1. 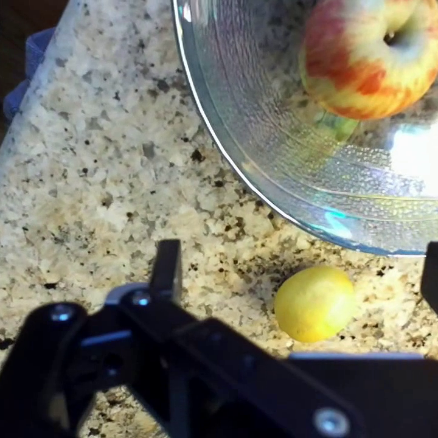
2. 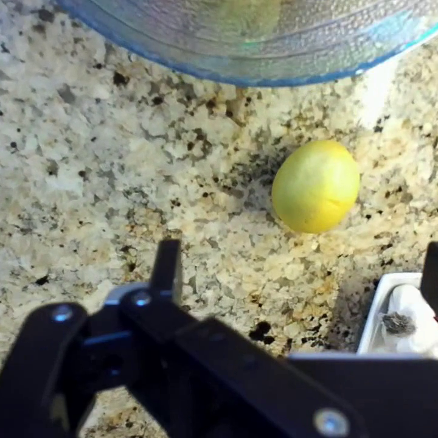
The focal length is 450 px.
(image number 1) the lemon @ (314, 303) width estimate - 0.068 metres.
